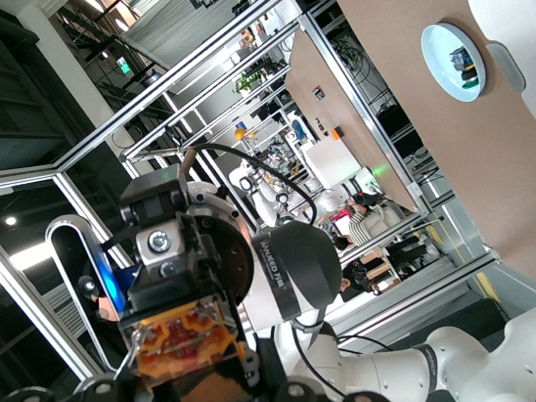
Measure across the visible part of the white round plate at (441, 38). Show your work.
Real size ~ 17.5 cm
Edges: (431, 25), (477, 95)
Apparent size = sqrt((477 - 431)**2 + (95 - 25)**2) = 84 px
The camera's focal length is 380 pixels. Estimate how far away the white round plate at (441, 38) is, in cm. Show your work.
Depth = focal length * real size / apparent size = 380 * 17.5 / 84 = 79.2 cm
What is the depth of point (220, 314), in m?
0.132
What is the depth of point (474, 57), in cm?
70.1
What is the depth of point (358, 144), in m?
2.464
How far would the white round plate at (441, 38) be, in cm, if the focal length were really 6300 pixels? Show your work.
Depth = focal length * real size / apparent size = 6300 * 17.5 / 84 = 1312.5 cm
